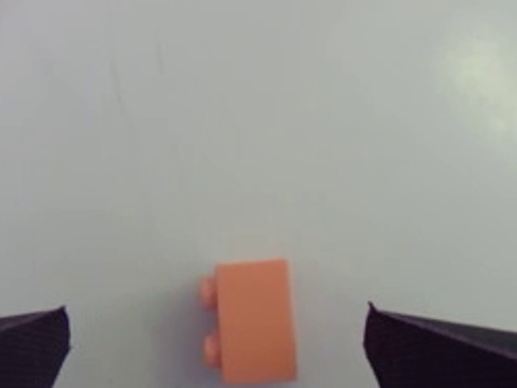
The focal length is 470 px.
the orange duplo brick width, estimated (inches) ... 0.8
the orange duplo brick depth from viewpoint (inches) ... 4.5
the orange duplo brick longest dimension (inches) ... 1.3
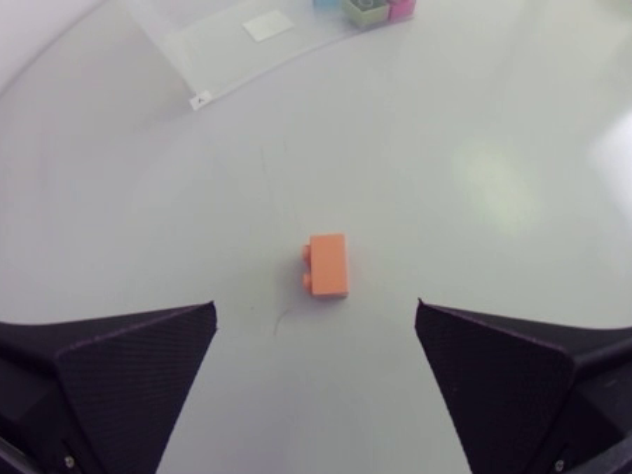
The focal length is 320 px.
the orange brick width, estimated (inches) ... 0.8
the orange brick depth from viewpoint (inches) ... 6.5
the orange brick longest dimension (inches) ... 1.3
